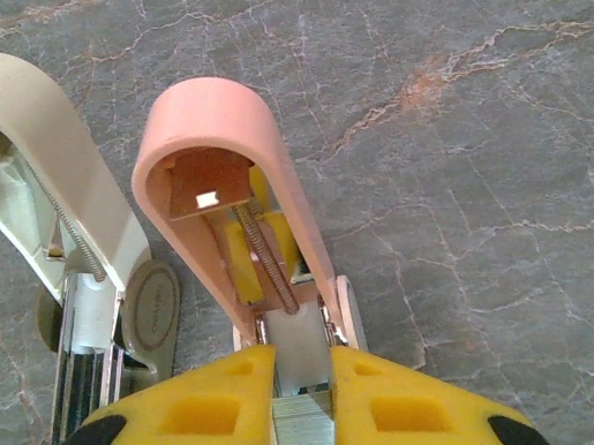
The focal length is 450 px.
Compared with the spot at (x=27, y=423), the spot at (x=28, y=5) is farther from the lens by 3 cm.
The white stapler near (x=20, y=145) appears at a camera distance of 8 cm.
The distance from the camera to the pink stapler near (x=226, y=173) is 7 cm.
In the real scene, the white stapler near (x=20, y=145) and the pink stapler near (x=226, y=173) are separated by 4 cm, point to point.
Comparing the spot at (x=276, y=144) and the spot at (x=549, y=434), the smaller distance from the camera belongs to the spot at (x=276, y=144).
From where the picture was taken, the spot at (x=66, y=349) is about 11 cm away.
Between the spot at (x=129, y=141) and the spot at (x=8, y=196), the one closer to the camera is the spot at (x=8, y=196).
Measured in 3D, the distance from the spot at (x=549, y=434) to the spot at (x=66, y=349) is 12 cm.
